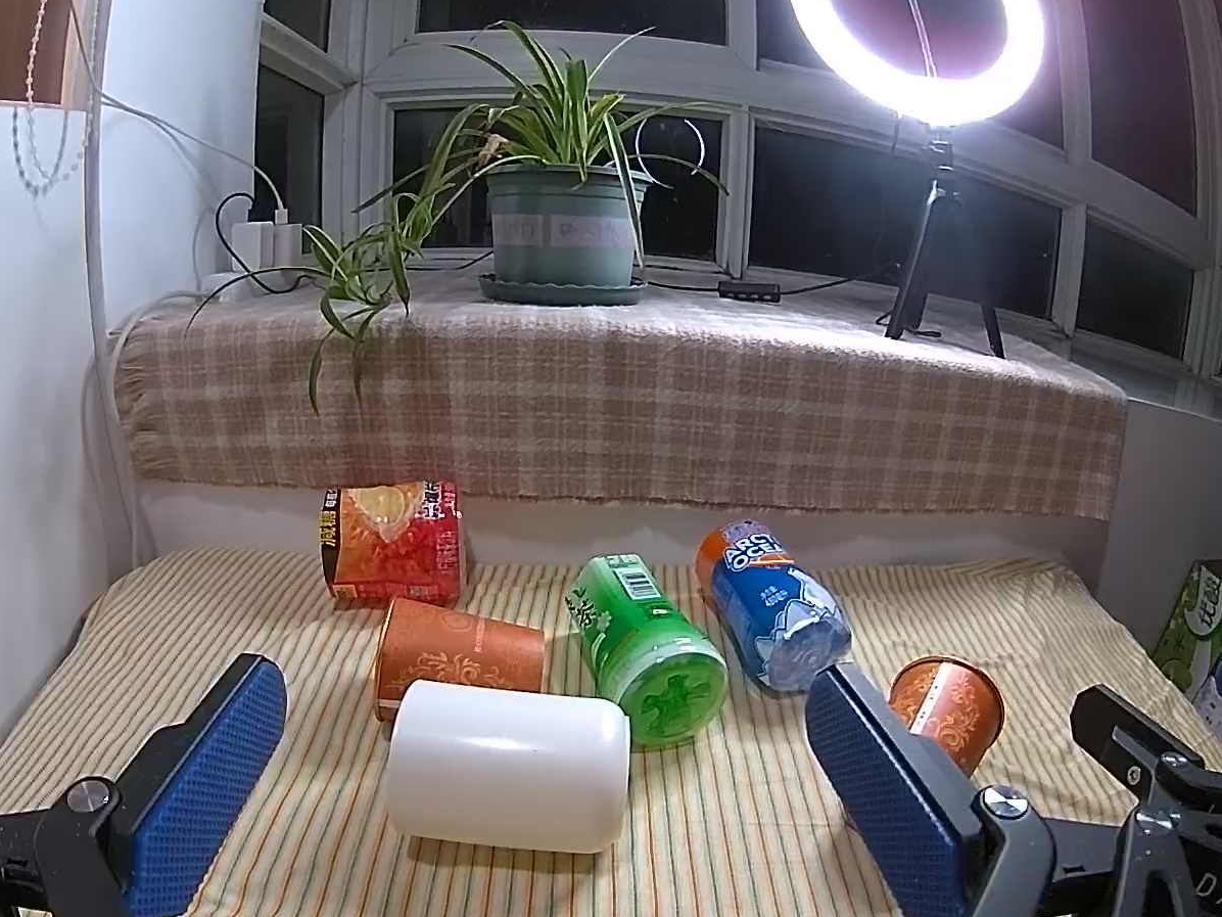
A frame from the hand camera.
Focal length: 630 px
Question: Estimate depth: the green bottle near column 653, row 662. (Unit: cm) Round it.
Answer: The green bottle near column 653, row 662 is at a depth of 30 cm.

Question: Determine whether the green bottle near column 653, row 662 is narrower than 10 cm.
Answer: yes

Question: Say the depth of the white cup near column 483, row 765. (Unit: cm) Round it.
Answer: From where the picture was taken, the white cup near column 483, row 765 is about 23 cm away.

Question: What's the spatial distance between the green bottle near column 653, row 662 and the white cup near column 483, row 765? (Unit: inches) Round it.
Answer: From the green bottle near column 653, row 662 to the white cup near column 483, row 765 it is 4 in.

